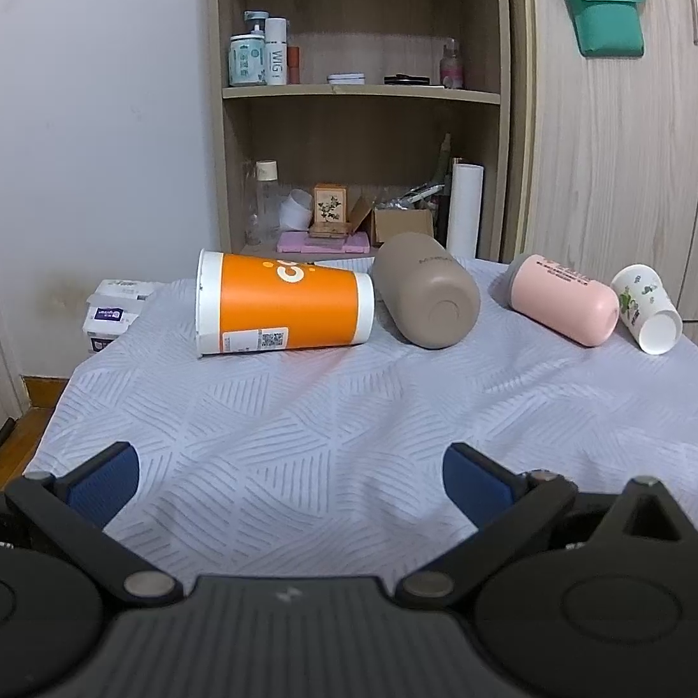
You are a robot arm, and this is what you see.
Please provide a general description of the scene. Several cups and bottle-like containers lie on their sides on a surface covered with a patterned cloth, with the dark jaws of a gripper in the foreground. Behind them stands a shelving unit holding bottles, small boxes and other household items. A plain wall is visible on the left and a wood-grain panel on the right.
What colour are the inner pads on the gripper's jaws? The inner pads are dark blue.
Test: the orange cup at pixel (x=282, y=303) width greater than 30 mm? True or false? true
